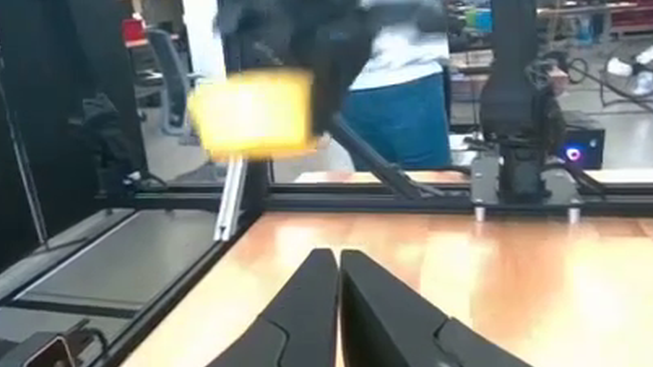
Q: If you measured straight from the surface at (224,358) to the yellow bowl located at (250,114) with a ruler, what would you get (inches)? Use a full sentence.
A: distance from the surface at (224,358) to the yellow bowl located at (250,114) is roughly 13.1 inches
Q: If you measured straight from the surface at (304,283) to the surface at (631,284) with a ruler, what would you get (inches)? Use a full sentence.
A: distance from the surface at (304,283) to the surface at (631,284) is roughly 20.9 inches
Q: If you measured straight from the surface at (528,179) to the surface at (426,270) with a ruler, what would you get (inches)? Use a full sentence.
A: distance from the surface at (528,179) to the surface at (426,270) is roughly 8.0 inches
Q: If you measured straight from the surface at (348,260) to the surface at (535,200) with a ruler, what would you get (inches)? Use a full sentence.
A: distance from the surface at (348,260) to the surface at (535,200) is roughly 25.5 inches
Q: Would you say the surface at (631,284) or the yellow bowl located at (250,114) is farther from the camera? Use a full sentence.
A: Looking at the surface at (631,284) and the yellow bowl located at (250,114), the one further back is the surface at (631,284).
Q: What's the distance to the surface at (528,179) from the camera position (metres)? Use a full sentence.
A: In camera coordinates, the surface at (528,179) has a depth of 0.686 metres.
